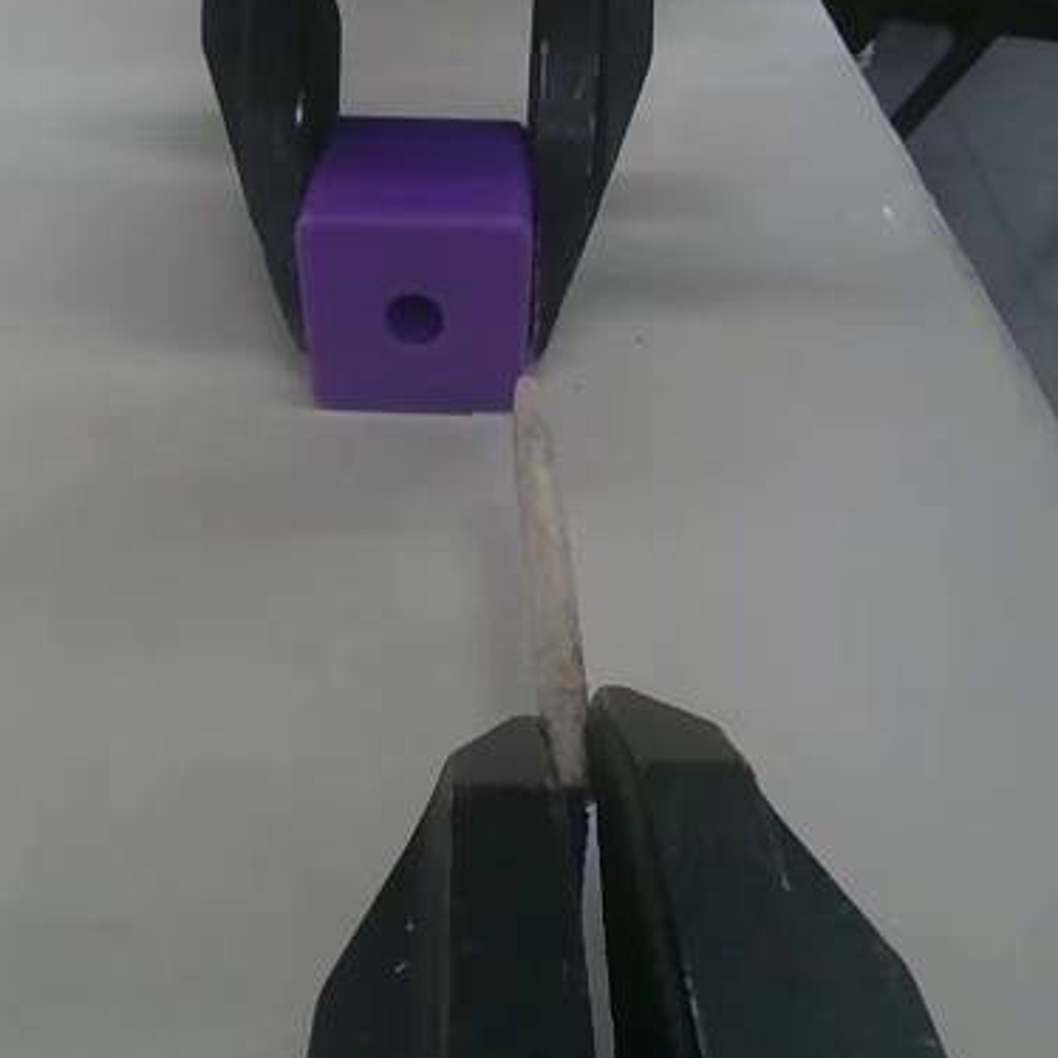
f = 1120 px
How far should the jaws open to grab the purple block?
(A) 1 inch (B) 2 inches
(A) 1 inch
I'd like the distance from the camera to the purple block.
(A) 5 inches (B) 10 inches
(A) 5 inches
